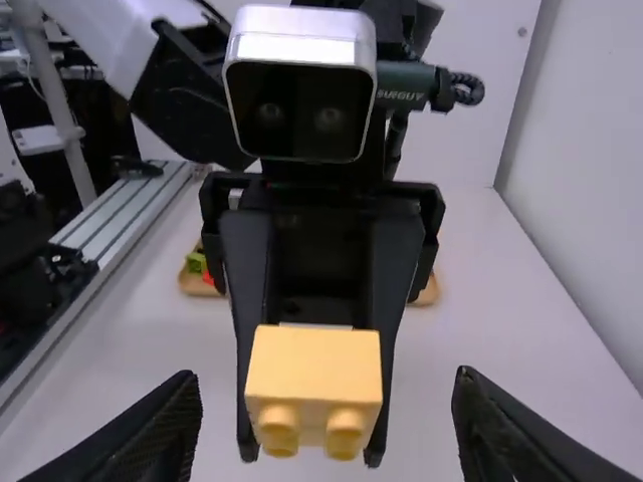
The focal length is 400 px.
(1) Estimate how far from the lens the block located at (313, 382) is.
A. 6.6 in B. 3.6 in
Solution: B
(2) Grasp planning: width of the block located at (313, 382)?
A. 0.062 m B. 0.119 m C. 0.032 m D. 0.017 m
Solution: C
